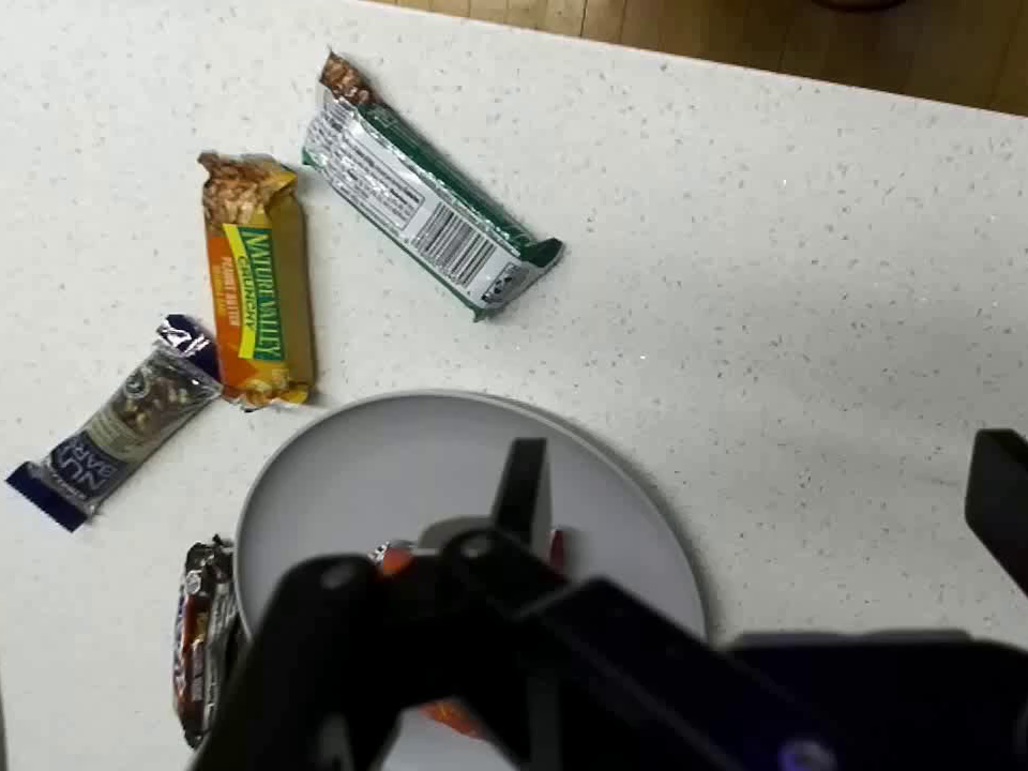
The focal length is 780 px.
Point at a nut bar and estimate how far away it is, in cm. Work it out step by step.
Position in the image: (379, 164)
Opposite edges: (319, 114), (526, 287)
Apparent span = √((526 - 319)² + (287 - 114)²) = 270 px
Physical span ≈ 11.9 cm
Depth = focal length × physical span / apparent span = 780 × 11.9 / 270 = 34.4 cm
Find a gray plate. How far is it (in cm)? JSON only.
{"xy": [389, 467], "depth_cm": 41.3}
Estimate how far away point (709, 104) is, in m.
0.330
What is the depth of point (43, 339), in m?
0.434
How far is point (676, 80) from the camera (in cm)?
33.0
